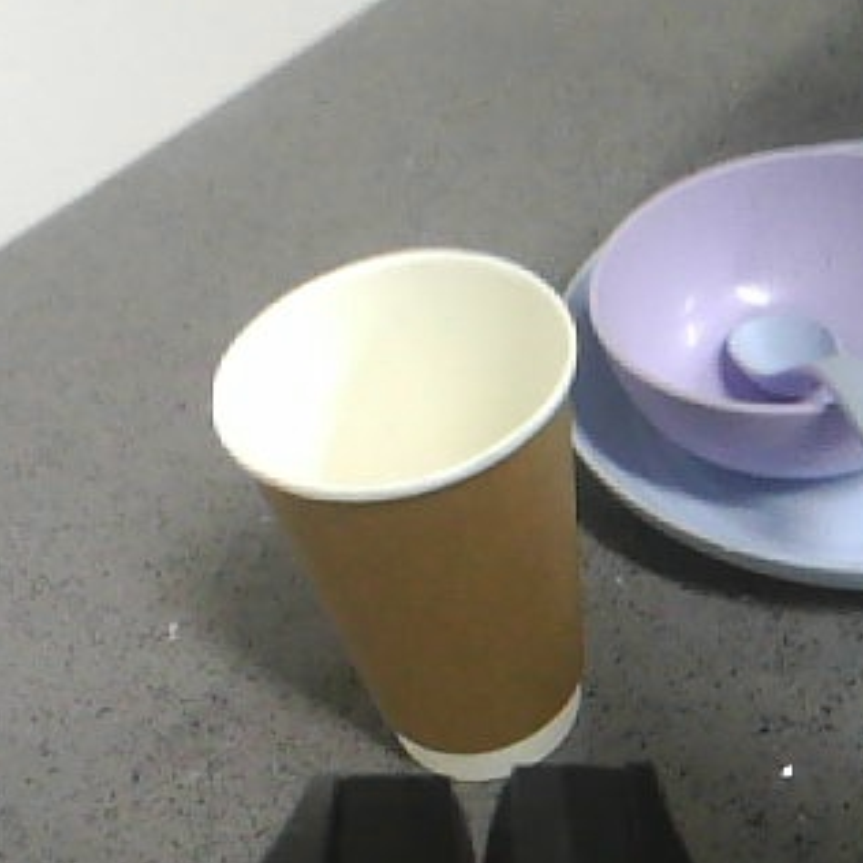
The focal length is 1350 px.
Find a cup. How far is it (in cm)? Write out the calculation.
Position in the image: (391, 408)
Edges: (391, 255), (404, 750)
Size in pixels = √((404 − 391)² + (750 − 255)²) = 495 px
True size ≈ 14.4 cm
Distance from the camera = focal length × true size ÷ size in pixels = 1350 × 14.4 ÷ 495 = 39.3 cm
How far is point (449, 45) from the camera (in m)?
0.72
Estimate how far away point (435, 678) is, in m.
0.36
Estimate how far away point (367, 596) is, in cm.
33.4
